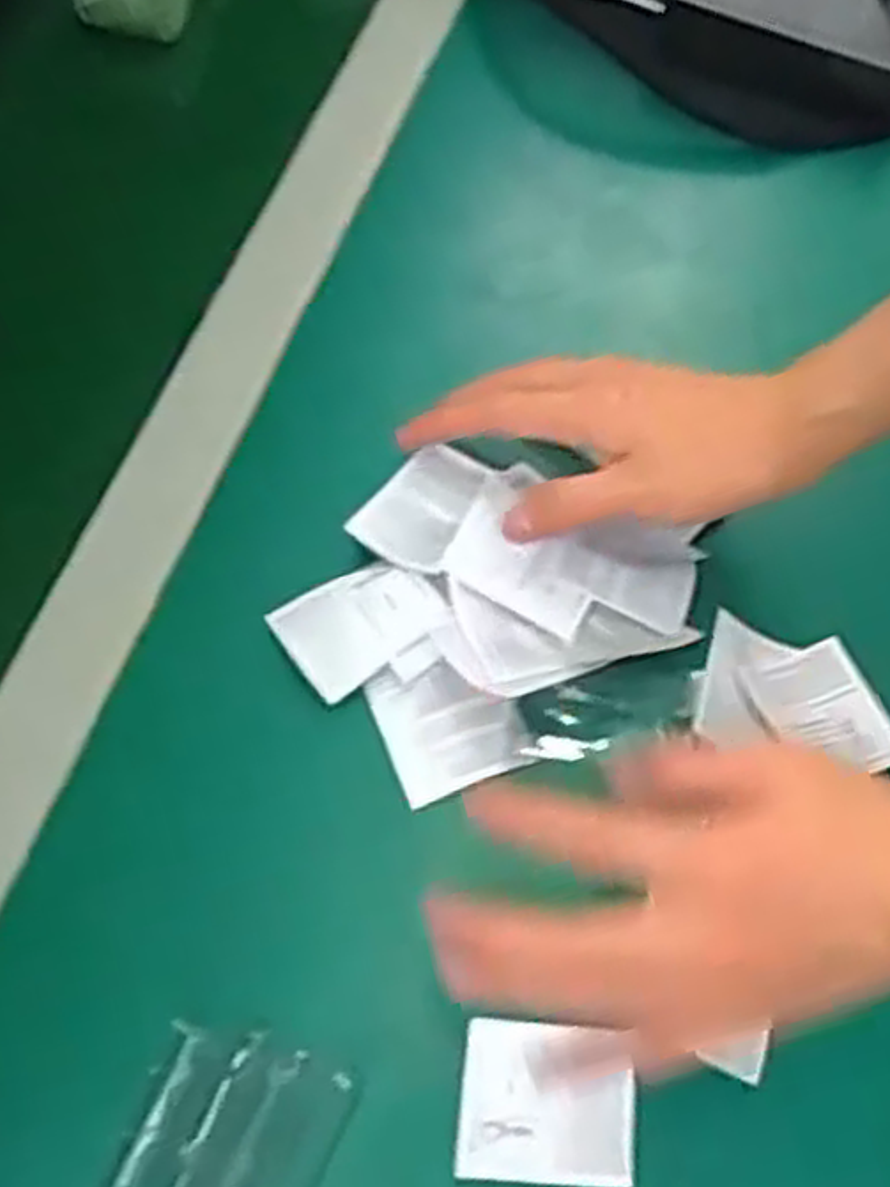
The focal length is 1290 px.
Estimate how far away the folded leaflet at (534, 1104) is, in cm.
46.3
